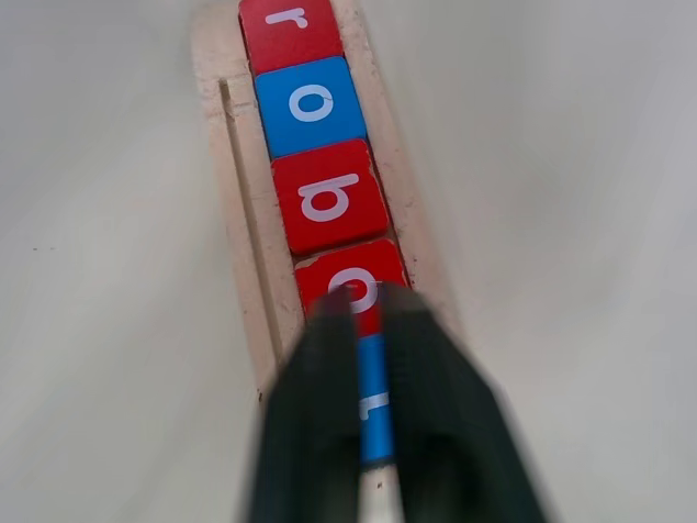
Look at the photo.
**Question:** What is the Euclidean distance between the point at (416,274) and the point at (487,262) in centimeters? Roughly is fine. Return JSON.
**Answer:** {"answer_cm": 3}

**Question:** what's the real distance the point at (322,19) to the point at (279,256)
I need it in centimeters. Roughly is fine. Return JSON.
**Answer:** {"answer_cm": 8}

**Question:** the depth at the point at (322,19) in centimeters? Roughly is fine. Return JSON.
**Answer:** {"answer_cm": 14}

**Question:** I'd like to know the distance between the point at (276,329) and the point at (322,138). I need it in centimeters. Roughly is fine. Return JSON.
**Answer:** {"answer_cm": 6}

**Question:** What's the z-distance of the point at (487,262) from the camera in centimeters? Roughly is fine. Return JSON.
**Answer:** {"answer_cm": 14}

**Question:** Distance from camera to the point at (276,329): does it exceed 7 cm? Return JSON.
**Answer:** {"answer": true}

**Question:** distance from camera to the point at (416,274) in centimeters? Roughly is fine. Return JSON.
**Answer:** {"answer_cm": 13}

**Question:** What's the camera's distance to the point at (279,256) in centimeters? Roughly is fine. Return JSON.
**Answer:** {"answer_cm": 12}

